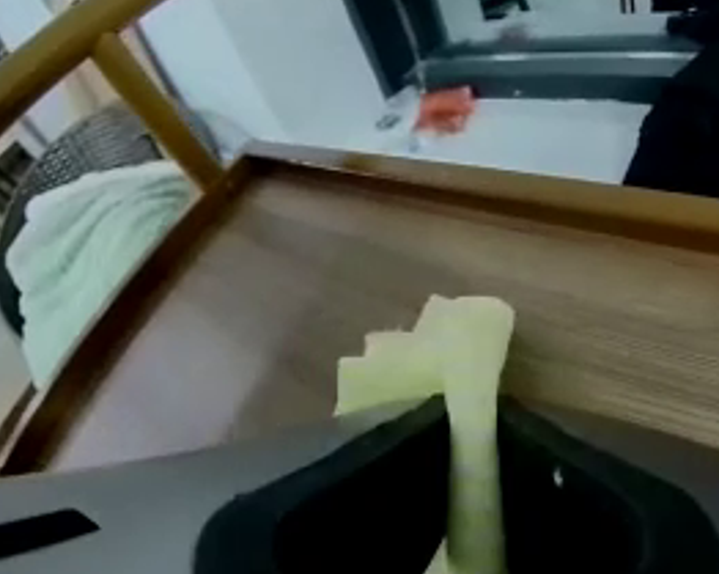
Question: Checking: how far is the point at column 270, row 399 from my camera right now?
Answer: About 15.9 cm

Question: Tell me the distance between the point at column 495, row 196 and the point at column 240, row 12.
Answer: About 61.5 cm

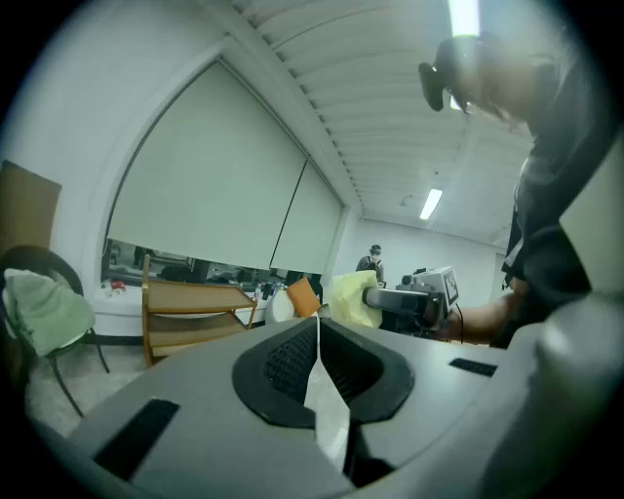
Question: Checking: how far is the point at column 280, row 180 from my camera right now?
Answer: About 176.5 cm

Question: Tell me the distance between the point at column 280, row 180 and the point at column 422, row 154.
Answer: About 204.2 cm

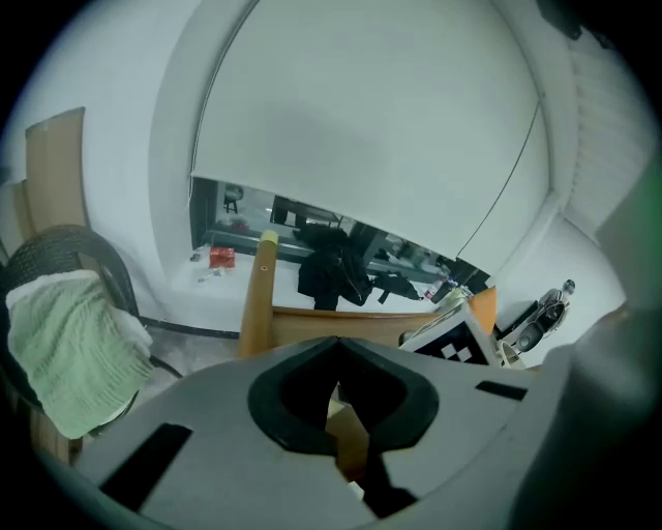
Question: Checking: how far is the point at column 302, row 176 from my camera right now?
Answer: About 52.4 cm

Question: Tell me the distance between the point at column 342, row 127 and the point at column 189, row 247.
Answer: About 80.3 cm

